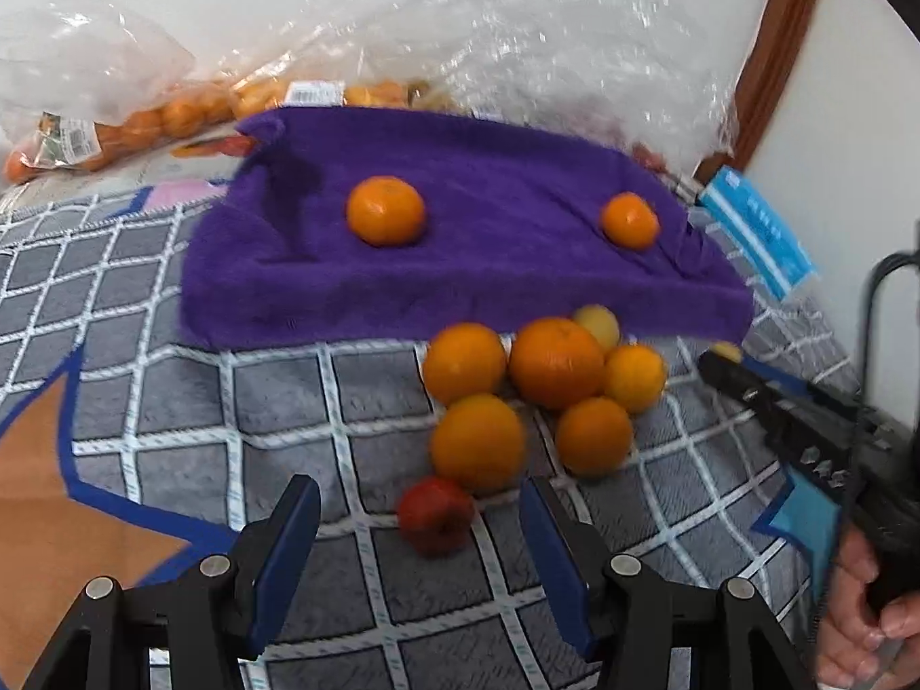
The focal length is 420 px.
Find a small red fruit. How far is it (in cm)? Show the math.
Position in the image: (435, 511)
Edge pixels: (398, 507), (470, 527)
Size in the image = √((470 - 398)² + (527 - 507)²) = 75 px
Physical size ≈ 2.4 cm
Depth = focal length × physical size / size in the image = 420 × 2.4 / 75 = 13.4 cm
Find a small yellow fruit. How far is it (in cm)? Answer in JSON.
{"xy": [594, 318], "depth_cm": 18.8}
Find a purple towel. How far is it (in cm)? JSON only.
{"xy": [511, 247], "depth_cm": 24.2}
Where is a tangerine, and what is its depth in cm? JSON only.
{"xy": [556, 363], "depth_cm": 16.3}
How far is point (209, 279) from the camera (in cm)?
14.4
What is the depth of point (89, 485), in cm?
11.5
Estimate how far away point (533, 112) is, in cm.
32.3
